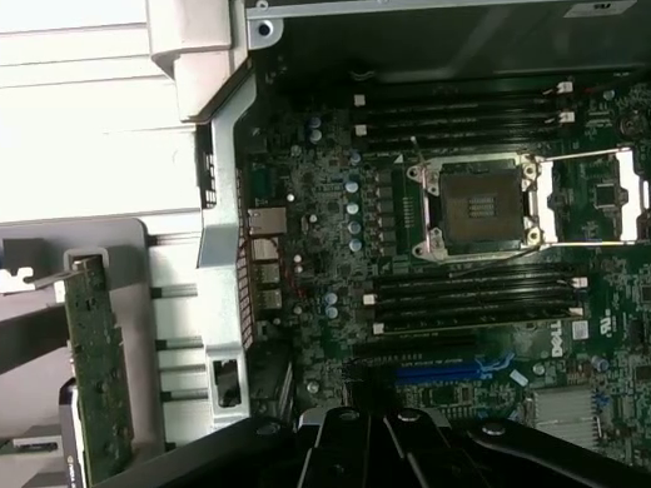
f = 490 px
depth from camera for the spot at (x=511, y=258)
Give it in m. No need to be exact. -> ~0.35 m.
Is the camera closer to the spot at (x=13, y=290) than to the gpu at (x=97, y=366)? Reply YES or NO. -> YES.
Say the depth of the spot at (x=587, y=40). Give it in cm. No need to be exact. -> ~28 cm.
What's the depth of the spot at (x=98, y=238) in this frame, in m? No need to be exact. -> ~0.37 m.
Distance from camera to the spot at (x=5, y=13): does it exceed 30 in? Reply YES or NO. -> NO.
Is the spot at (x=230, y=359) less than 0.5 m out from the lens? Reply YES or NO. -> YES.
